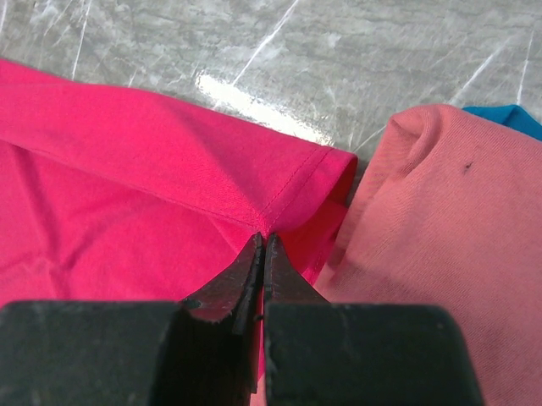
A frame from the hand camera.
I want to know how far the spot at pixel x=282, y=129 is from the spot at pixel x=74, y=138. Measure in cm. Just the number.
14.7

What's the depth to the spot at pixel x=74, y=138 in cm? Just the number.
23.3

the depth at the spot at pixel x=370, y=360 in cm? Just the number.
3.0

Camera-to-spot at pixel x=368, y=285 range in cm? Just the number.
15.3

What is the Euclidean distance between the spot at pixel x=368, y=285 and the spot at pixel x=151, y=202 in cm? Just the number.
17.4

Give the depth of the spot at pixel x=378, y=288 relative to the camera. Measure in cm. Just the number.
15.1

